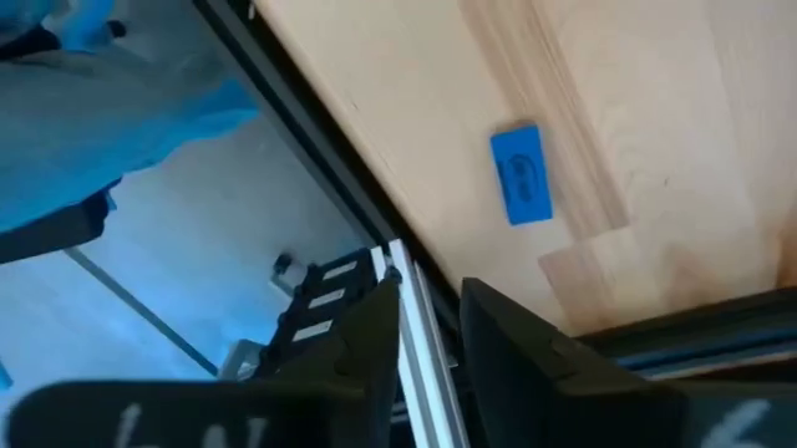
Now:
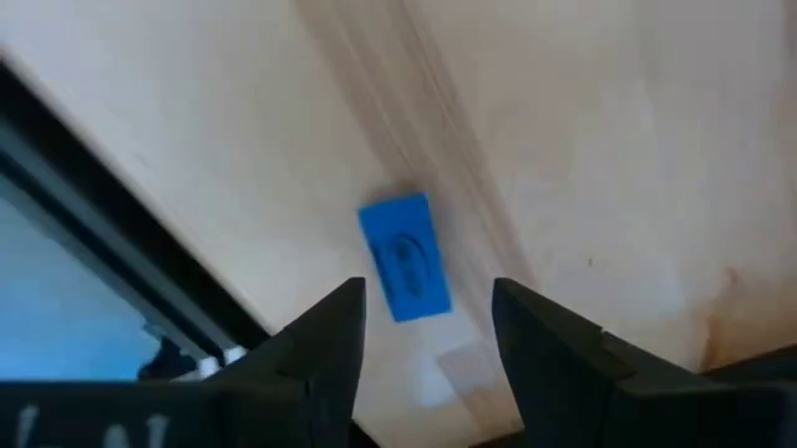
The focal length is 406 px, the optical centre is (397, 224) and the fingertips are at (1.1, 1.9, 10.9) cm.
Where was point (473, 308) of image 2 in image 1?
[569, 217]
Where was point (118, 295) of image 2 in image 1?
[327, 196]
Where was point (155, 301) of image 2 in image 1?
[348, 202]
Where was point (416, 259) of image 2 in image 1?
[529, 174]
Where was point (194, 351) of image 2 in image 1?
[369, 242]
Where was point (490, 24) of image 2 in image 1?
out of view
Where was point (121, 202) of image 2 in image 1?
[335, 132]
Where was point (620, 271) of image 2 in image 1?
[694, 190]
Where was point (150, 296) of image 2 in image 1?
[346, 198]
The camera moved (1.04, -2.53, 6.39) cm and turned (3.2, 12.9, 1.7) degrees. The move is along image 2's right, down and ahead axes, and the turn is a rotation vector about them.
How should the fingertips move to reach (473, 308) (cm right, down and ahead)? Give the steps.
Same point in image 1: (569, 217)
Lens distortion: small
With the camera's turn undone = (569, 217) rotated by (-3.2, -12.9, -1.7) degrees = (469, 236)
Parallax in y = 236 - 308 = -72 px
Pixels from centre = 236 - 224 = 12 px
Depth = (focal length · move down - pixels from centre · move ahead) / parallax = (406 · (-2.53) - 12 · 6.39) / (-72) = (-1027.18 - 76.68) / (-72) = -1103.86 / (-72) = 15.3 cm
Right of the camera = (x - centre x) · depth / focal length = (473 - 397) · 15.3 / 406 = 2.9 cm
Down from the camera = (y - centre y) · depth / focal length = (308 - 224) · 15.3 / 406 = 3.2 cm
From the fingertips = (right, down, depth) - fingertips = (2.9, 3.2, 15.3) - (1.1, 1.9, 10.9) = (1.8, 1.3, 4.4) cm
Between the fingers? no
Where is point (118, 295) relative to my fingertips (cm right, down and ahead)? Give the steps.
Same point in image 1: (327, 196)
Lens distortion: small
With the camera's turn undone = (327, 196) rotated by (-3.2, -12.9, -1.7) degrees = (227, 221)
Parallax in x = 227 - 118 = 109 px
Pixels from centre = 227 - 397 = -170 px
Depth = (focal length · move right - pixels from centre · move ahead) / parallax = (406 · 1.04 - (-170) · 6.39) / 109 = (422.24 - (-1086.3)) / 109 = 1508.54 / 109 = 13.8 cm
Right of the camera ≈ -9.6 cm
Down from the camera ≈ 2.5 cm
From the fingertips = (right, down, depth) - fingertips = (-9.6, 2.5, 13.8) - (1.1, 1.9, 10.9) = (-10.7, 0.6, 2.9) cm
Between the fingers? no
